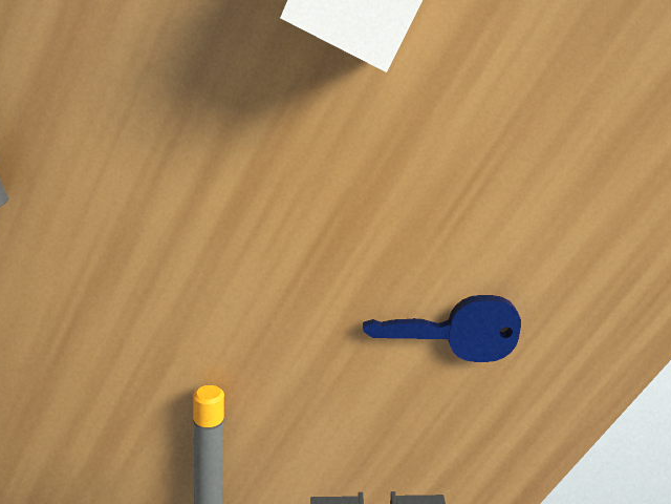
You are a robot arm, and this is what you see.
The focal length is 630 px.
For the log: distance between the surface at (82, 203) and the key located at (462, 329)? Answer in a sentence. They're about 11.4 cm apart.
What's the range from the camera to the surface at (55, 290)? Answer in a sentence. That's 18.5 cm.
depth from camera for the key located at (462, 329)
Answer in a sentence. It's roughly 18.7 cm from the lens.
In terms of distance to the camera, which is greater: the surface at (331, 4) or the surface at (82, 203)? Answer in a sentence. The surface at (82, 203) is deeper.
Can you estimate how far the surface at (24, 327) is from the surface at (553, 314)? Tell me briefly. Roughly 15.9 cm in a straight line.
